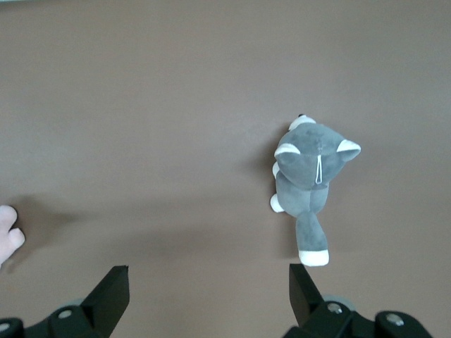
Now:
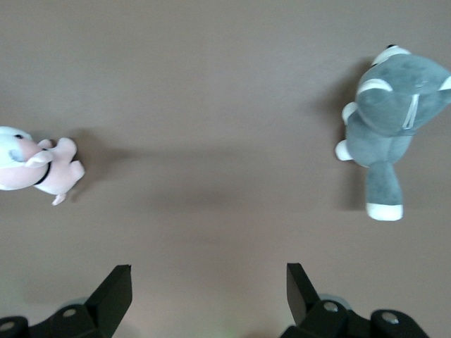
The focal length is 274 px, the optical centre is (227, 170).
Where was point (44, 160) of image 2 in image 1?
out of view
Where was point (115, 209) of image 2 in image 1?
[58, 277]
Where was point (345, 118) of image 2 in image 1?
[275, 174]
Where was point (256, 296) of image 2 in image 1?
out of view
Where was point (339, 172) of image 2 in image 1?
[275, 222]
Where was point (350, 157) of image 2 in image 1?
[282, 209]
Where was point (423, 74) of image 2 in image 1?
[321, 139]
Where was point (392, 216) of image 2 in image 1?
[321, 261]
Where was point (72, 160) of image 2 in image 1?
[11, 228]
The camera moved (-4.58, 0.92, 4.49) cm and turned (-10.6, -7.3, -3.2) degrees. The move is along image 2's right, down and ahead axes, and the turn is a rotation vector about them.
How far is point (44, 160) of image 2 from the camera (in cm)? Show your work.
Same point in image 1: out of view, so can't triangulate
Estimated depth ≈ 47.2 cm
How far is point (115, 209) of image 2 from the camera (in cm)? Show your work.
Same point in image 1: (58, 277)
Lens distortion: small
Without the rotation = (58, 277) rotated by (10.6, 7.3, 3.2) degrees = (106, 210)
Shift in x = 106 - 115 = -9 px, too small to triangulate
Estimated depth ≈ 62.5 cm
